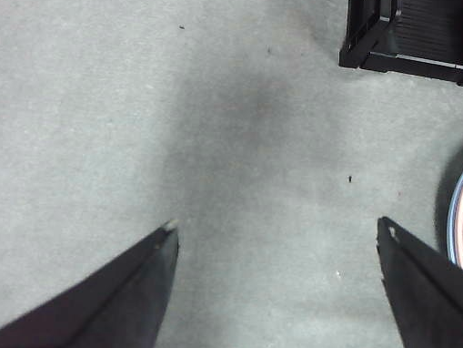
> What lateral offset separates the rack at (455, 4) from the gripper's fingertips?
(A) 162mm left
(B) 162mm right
(B) 162mm right
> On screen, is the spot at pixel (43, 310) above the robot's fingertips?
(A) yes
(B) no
(B) no
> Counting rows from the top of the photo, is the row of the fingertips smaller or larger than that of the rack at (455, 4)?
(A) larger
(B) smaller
(A) larger
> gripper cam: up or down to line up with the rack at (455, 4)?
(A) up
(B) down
(A) up
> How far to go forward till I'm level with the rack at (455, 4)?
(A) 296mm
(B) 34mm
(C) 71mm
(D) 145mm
(A) 296mm
